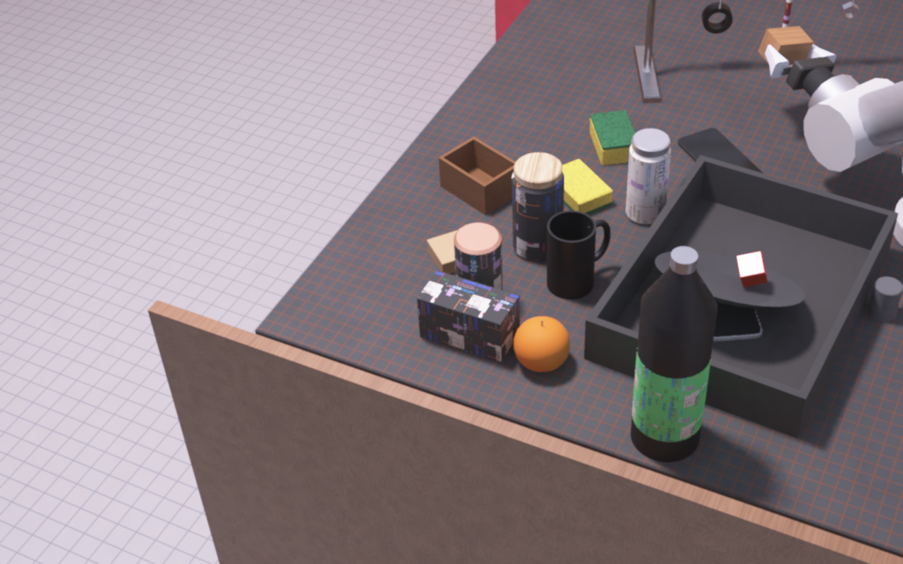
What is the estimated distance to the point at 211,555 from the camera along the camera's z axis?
2597 mm

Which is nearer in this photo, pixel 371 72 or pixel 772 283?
pixel 772 283

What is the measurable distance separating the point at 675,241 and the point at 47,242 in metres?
1.957

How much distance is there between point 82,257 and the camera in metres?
3.277

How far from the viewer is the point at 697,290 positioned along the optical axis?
57.59 inches

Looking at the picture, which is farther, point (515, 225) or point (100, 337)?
point (100, 337)

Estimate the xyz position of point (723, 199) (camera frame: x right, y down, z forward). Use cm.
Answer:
(41.5, -12.7, 197.7)

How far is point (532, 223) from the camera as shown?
6.097ft

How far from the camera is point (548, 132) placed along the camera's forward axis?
214.3cm

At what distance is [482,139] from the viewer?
2.138m

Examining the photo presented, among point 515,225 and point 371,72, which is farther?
point 371,72

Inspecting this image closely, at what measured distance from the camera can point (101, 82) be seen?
385.2cm

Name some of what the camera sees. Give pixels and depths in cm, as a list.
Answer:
- plate (731,286): 180.1 cm
- can (479,254): 175.4 cm

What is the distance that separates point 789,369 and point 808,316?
0.108m

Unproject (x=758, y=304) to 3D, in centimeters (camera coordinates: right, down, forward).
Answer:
(41.1, 3.0, 173.4)

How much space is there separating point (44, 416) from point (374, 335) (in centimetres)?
135.8

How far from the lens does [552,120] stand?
2.168 meters

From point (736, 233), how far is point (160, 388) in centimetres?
151.0
